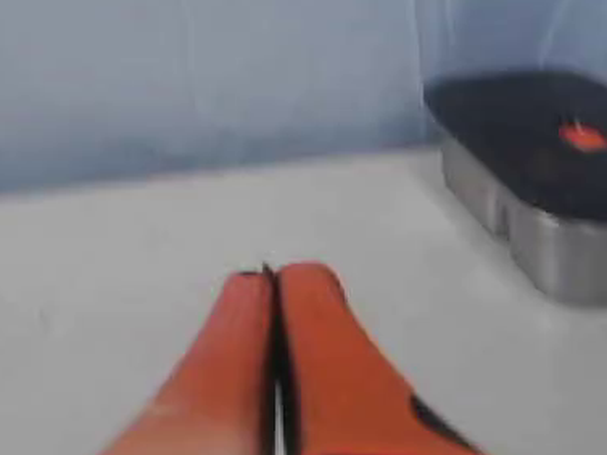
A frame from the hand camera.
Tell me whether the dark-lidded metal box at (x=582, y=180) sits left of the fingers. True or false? False
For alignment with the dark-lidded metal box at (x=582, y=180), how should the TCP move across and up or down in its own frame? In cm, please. Right: 20.0 centimeters, down: 14.3 centimeters
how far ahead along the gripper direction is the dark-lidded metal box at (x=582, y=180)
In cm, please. 36.1 centimeters
